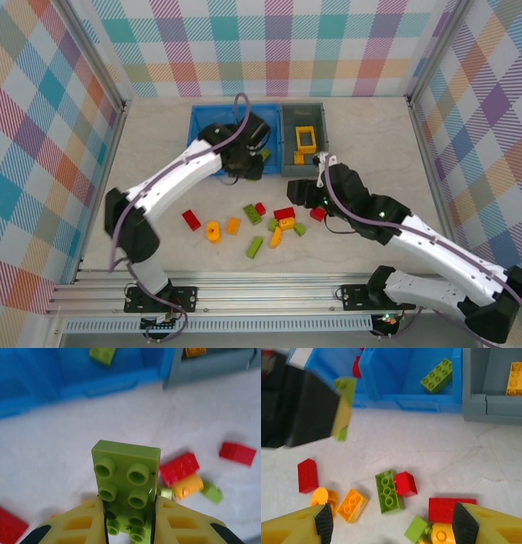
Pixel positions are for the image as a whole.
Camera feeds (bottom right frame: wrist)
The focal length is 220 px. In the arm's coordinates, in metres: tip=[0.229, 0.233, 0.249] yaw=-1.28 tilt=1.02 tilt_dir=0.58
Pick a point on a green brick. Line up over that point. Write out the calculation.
Green brick: pixel (389, 491)
Where the gripper would land: (470, 538)
Error right in the picture ≈ -0.109 m
Error up in the picture ≈ 0.071 m
Picture right, in the arm's axes = (cos(yaw), sin(yaw)) = (cos(-1.28), sin(-1.28)) = (0.287, -0.958)
Picture up, in the arm's axes = (-sin(yaw), cos(yaw)) = (0.958, 0.287)
Move = error right × picture right + error up × picture up = -0.109 × (0.287, -0.958) + 0.071 × (0.958, 0.287) = (0.037, 0.125) m
Goal = tip + move = (0.229, 0.233) + (0.037, 0.125) = (0.266, 0.358) m
Distance to move = √(0.037² + 0.125²) = 0.130 m
Already lined up (within 0.02 m)? 0.130 ≥ 0.02, so no
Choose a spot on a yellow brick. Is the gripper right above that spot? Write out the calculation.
Yellow brick: pixel (521, 377)
Where the gripper would land: (470, 538)
Error right in the picture ≈ 0.114 m
Error up in the picture ≈ 0.205 m
Picture right, in the arm's axes = (cos(yaw), sin(yaw)) = (cos(-1.28), sin(-1.28)) = (0.287, -0.958)
Picture up, in the arm's axes = (-sin(yaw), cos(yaw)) = (0.958, 0.287)
Move = error right × picture right + error up × picture up = 0.114 × (0.287, -0.958) + 0.205 × (0.958, 0.287) = (0.229, -0.050) m
Goal = tip + move = (0.229, 0.233) + (0.229, -0.050) = (0.458, 0.183) m
Distance to move = √(0.229² + (-0.050)²) = 0.234 m
Lined up (within 0.02 m)? 0.234 ≥ 0.02, so no
